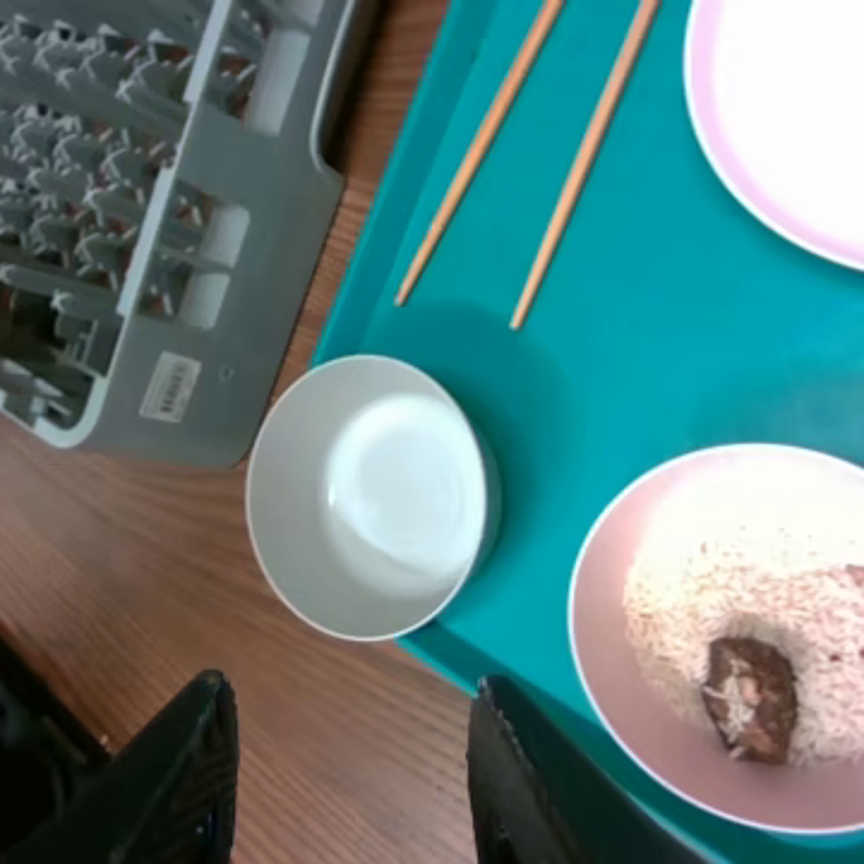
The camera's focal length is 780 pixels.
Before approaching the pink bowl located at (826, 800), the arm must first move 150 mm to the right and 136 mm down.
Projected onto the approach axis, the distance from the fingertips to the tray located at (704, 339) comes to 218 mm.
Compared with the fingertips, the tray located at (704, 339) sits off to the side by 137 mm to the right.
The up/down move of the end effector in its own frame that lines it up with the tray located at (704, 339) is 22 mm down.
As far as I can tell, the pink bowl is 242 mm from the camera.
